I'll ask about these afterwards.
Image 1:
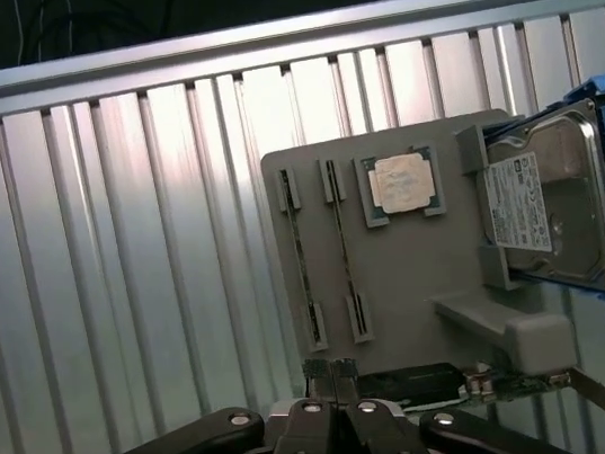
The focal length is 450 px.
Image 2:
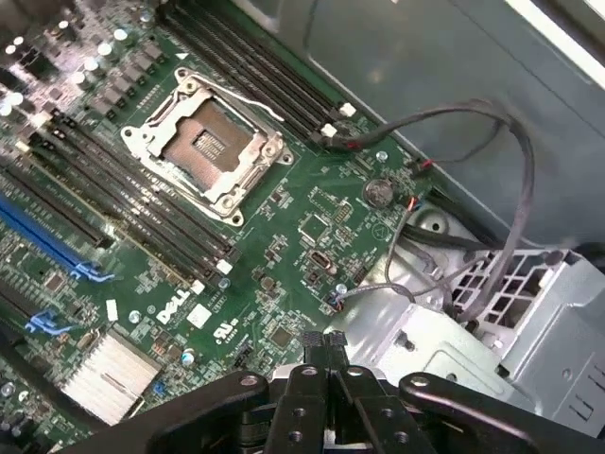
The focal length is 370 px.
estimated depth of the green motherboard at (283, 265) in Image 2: 10 in
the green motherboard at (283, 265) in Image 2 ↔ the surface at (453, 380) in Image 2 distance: 5 in
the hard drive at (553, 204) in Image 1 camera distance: 10 in
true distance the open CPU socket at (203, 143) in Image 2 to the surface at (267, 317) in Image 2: 5 in
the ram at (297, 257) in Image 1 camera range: 14 in
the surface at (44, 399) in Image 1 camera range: 14 in
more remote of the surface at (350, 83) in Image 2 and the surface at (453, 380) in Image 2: the surface at (350, 83) in Image 2
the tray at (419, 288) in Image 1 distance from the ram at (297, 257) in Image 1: 4 in
